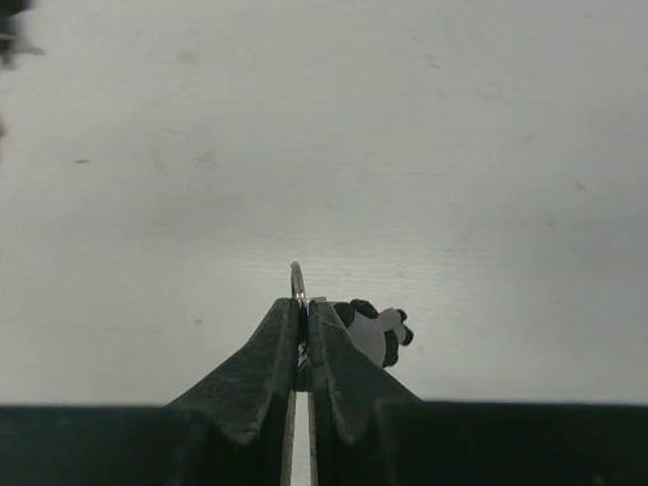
Comparing the point at (642, 120) with the point at (314, 310), the nearer to the camera is the point at (314, 310).
From the lens, the point at (237, 100) is about 45 centimeters away.
The point at (187, 31) is at a depth of 47 centimeters.
The straight-line distance between the point at (156, 111) and the point at (314, 310) is 38 centimeters.
The point at (538, 143) sits 37 centimeters from the camera.
The distance between the lens and the point at (143, 251) is 45 centimeters.
